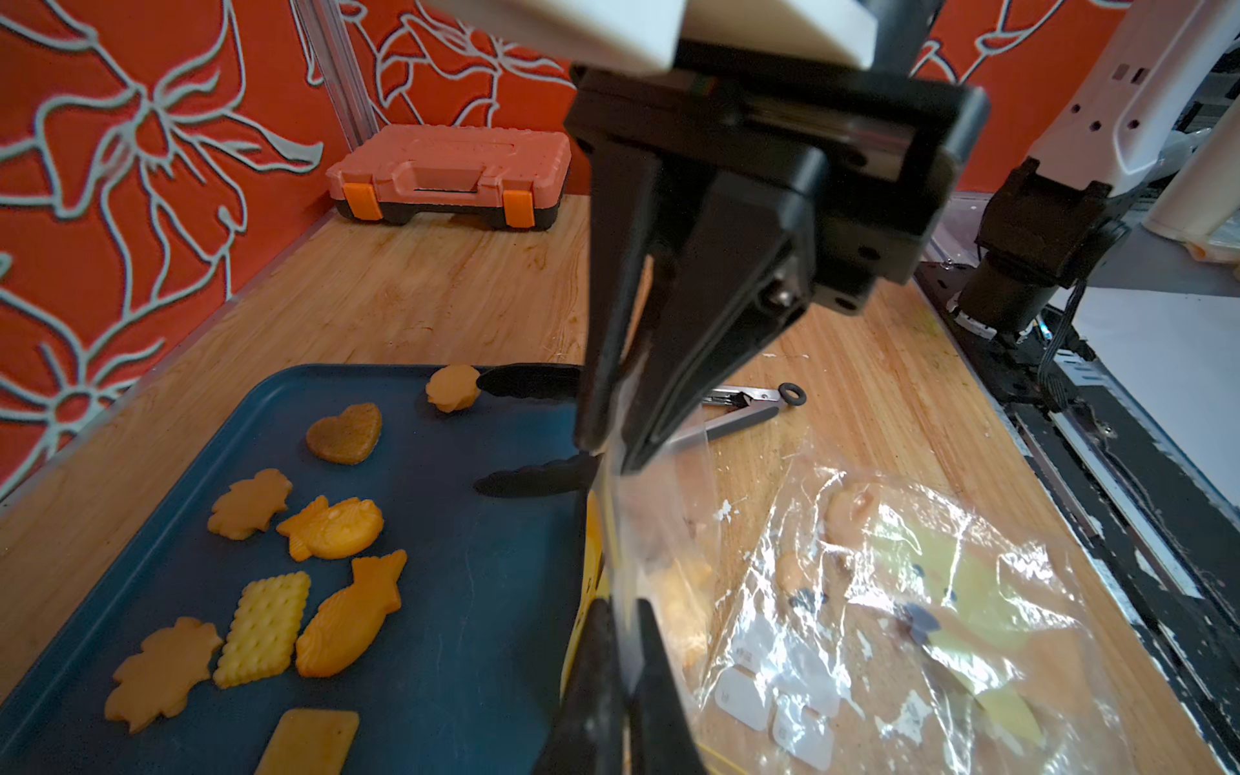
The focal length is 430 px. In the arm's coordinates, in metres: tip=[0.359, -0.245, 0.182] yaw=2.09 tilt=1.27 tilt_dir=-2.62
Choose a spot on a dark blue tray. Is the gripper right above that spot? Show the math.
Dark blue tray: at (454, 682)
Going straight down, the gripper lands at: (632, 745)
Offset right in the image ≈ -0.091 m
Offset up in the image ≈ 0.023 m
Image right, in the arm's axes = (cos(yaw), sin(yaw)) = (cos(2.09), sin(2.09)) = (-0.496, 0.868)
Image up, in the arm's axes = (-sin(yaw), cos(yaw)) = (-0.868, -0.496)
Move = offset right × image right + offset up × image up = -0.091 × (-0.496, 0.868) + 0.023 × (-0.868, -0.496) = (0.025, -0.090) m
Target = tip + move = (0.359, -0.245) + (0.025, -0.090) = (0.384, -0.335) m
Length of the move = √(0.025² + (-0.090)²) = 0.093 m
Lined up (within 0.02 m)? 0.093 ≥ 0.02, so no
